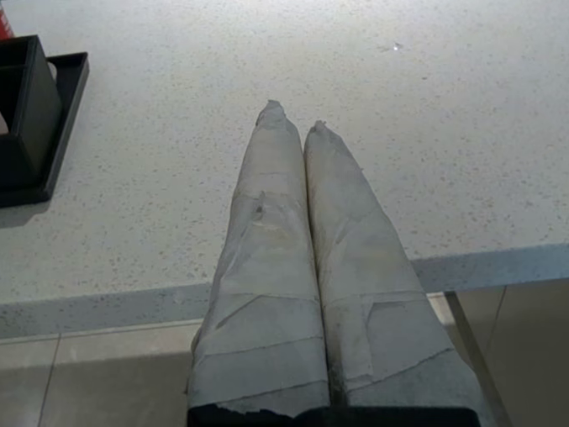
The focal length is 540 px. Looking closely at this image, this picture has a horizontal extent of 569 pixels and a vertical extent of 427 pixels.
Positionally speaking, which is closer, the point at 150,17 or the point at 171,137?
the point at 171,137

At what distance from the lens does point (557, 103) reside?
45.8 centimetres

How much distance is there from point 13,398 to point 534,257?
1231mm

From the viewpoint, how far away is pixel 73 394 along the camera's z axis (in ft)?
3.999

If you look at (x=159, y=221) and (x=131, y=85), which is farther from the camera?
(x=131, y=85)

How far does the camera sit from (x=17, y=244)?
0.387m

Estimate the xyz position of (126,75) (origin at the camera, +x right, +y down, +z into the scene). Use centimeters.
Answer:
(-16.7, -14.5, 54.8)

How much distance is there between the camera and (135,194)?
416 mm

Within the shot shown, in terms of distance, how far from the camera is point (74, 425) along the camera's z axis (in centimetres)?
117.0

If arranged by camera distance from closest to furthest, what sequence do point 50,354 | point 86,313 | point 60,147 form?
point 86,313, point 60,147, point 50,354

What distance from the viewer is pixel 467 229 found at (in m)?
0.361

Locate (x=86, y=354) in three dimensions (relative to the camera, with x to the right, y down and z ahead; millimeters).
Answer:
(-480, 340, 1290)

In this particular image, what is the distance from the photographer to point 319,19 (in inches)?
24.02

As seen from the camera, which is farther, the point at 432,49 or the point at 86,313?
the point at 432,49

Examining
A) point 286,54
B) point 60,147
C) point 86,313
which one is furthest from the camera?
point 286,54

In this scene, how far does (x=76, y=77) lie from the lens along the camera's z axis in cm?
53.2

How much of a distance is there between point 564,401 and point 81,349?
1.030 metres

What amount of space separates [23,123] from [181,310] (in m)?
0.190

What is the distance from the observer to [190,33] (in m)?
0.607

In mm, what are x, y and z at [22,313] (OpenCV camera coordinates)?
(-177, 67, 355)

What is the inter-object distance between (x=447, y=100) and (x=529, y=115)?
6.6 centimetres

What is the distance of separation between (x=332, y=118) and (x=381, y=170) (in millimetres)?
79

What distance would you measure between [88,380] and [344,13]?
1023mm
